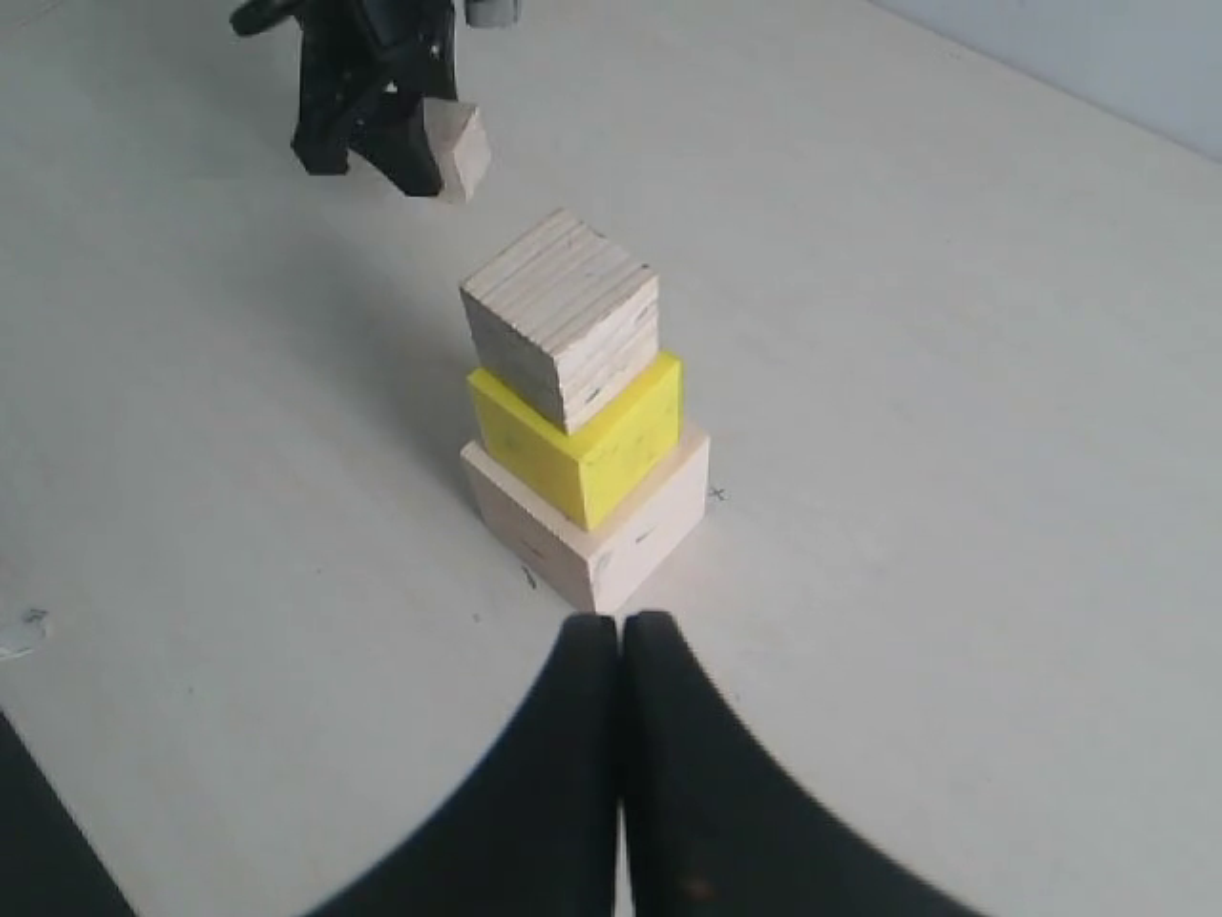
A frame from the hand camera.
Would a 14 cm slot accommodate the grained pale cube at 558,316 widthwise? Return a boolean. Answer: True
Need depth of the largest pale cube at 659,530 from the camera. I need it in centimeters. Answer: 44.2 cm.
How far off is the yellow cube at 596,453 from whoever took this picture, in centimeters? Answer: 35.4 cm.
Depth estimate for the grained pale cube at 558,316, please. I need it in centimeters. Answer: 31.9 cm.
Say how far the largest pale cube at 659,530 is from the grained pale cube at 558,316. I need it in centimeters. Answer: 15.6 cm.
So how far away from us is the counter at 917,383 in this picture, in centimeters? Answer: 52.5 cm.
